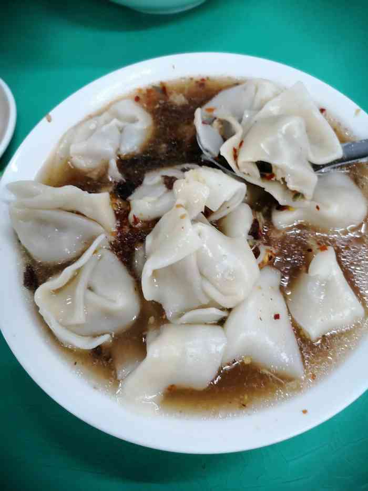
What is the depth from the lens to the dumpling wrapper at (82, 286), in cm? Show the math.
Opposite edges: (48, 327), (127, 270)
Actual span parallel to the image plane ≈ 4.9 cm
Span in the image = sqrt((127 - 48)^2 + (327 - 270)^2) = 97 px
Focal length ≈ 370 px
Distance from the camera = focal length * actual span / span in the image = 370 * 4.9 / 97 = 18.7 cm
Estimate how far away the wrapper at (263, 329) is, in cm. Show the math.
Opposite edges: (269, 267), (269, 371)
Actual span parallel to the image plane ≈ 5.0 cm
Span in the image = 371 - 267 = 104 px
Distance from the camera = focal length * actual span / span in the image = 370 * 5.0 / 104 = 17.8 cm
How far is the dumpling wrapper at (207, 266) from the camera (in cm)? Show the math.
Opposite edges: (142, 269), (259, 269)
Actual span parallel to the image plane ≈ 5.8 cm
Span in the image = 259 - 142 = 117 px
Distance from the camera = focal length * actual span / span in the image = 370 * 5.8 / 117 = 18.3 cm
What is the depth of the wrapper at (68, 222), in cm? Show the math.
Opposite edges: (11, 220), (115, 220)
Actual span parallel to the image plane ≈ 5.8 cm
Span in the image = 115 - 11 = 104 px
Distance from the camera = focal length * actual span / span in the image = 370 * 5.8 / 104 = 20.6 cm
